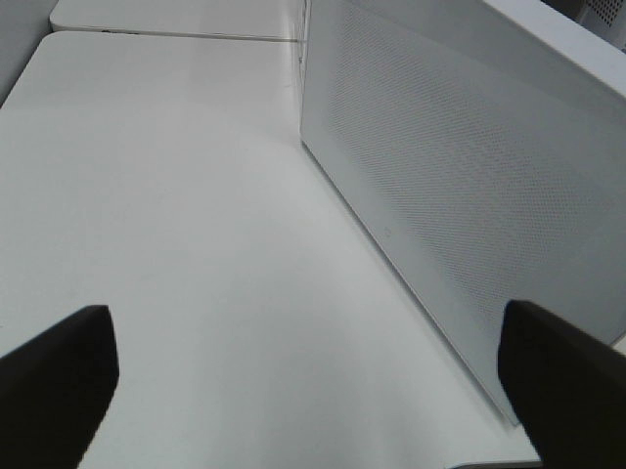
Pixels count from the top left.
Calculate the distance from the point at (163, 153) to the point at (232, 146). (in cm)
=> Close to 7.5 cm.
For my depth test, please say which of the point at (66, 286) and the point at (163, 153) is the farther object.
=> My answer is the point at (163, 153).
Identify whichever of the point at (232, 146) and the point at (51, 323) lies farther from the camera.
=> the point at (232, 146)
Distance between the point at (66, 286) and the point at (304, 187) please
(in cm)
=> 24.2 cm or so.
Find the difference in distance from the camera, the point at (161, 136) versus the point at (59, 359). (in cm)
=> 45.8 cm.
What's the depth of the point at (304, 187) in this frame in cm?
=> It's roughly 51.3 cm from the lens.
